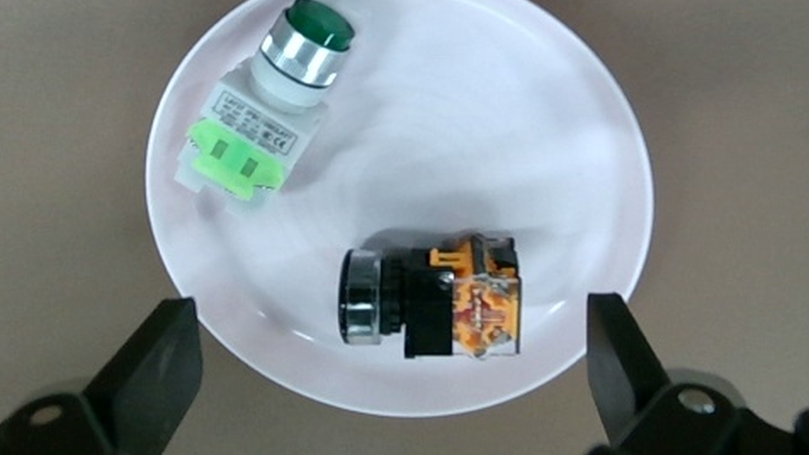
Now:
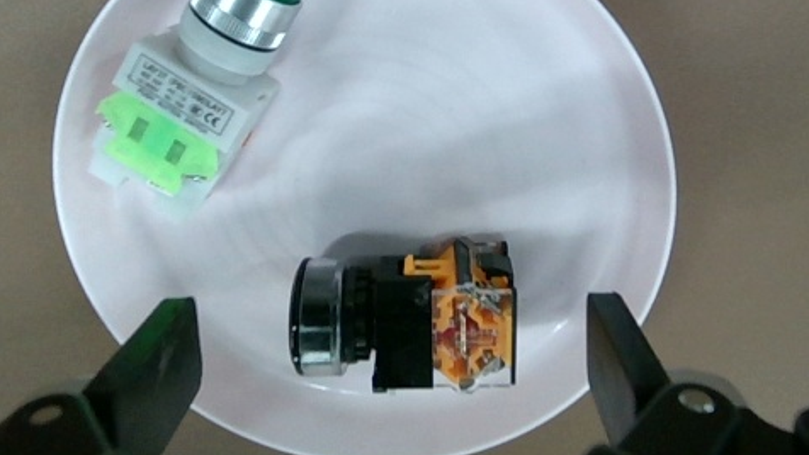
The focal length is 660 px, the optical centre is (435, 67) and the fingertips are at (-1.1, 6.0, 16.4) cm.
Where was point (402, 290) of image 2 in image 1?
[428, 278]
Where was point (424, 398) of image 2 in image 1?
[445, 363]
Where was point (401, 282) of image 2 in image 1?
[428, 271]
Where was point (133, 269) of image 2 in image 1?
[206, 256]
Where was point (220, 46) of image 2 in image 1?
[285, 85]
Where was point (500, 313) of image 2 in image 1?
[508, 297]
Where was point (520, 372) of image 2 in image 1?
[524, 344]
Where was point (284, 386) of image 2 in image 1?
[331, 352]
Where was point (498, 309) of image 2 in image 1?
[507, 294]
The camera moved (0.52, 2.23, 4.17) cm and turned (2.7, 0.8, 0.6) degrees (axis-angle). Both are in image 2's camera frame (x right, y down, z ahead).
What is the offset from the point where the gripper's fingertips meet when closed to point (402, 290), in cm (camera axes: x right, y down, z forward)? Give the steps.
In image 1: (428, 278)
Lens distortion: small
With the camera's turn undone = (428, 278) rotated by (-2.7, -0.8, -0.6) degrees = (421, 313)
Disparity in y = 313 − 290 = 23 px
Pixels from centre = 313 − 67 = 246 px
Depth = (focal length × move down − pixels from centre × move ahead) / disparity = (660 × 2.23 − 246 × 4.17) / 23 = (1471.8 − 1025.82) / 23 = 445.98 / 23 = 19.4 cm
Right of the camera = (x − centre x) × depth / focal length = (402 − 435) × 19.4 / 660 = -1.0 cm
Down from the camera = (y − centre y) × depth / focal length = (290 − 67) × 19.4 / 660 = 6.6 cm
From the fingertips = (right, down, depth) − fingertips = (-1.0, 6.6, 19.4) − (-1.1, 6.0, 16.4) = (0.1, 0.6, 3.0) cm
Between the fingers? no
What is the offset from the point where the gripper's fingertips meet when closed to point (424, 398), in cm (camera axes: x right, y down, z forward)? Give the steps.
In image 1: (445, 363)
Lens distortion: small
With the camera's turn undone = (445, 363) rotated by (-2.7, -0.8, -0.6) degrees = (439, 401)
Disparity in x = 439 − 424 = 15 px
Pixels from centre = 439 − 435 = 4 px
Depth = (focal length × move right − pixels from centre × move ahead) / disparity = (660 × 0.52 − 4 × 4.17) / 15 = (343.2 − 16.68) / 15 = 326.52 / 15 = 21.8 cm
Right of the camera = (x − centre x) × depth / focal length = (424 − 435) × 21.8 / 660 = -0.4 cm
Down from the camera = (y − centre y) × depth / focal length = (398 − 67) × 21.8 / 660 = 10.9 cm
From the fingertips = (right, down, depth) − fingertips = (-0.4, 10.9, 21.8) − (-1.1, 6.0, 16.4) = (0.7, 4.9, 5.4) cm
Between the fingers? no
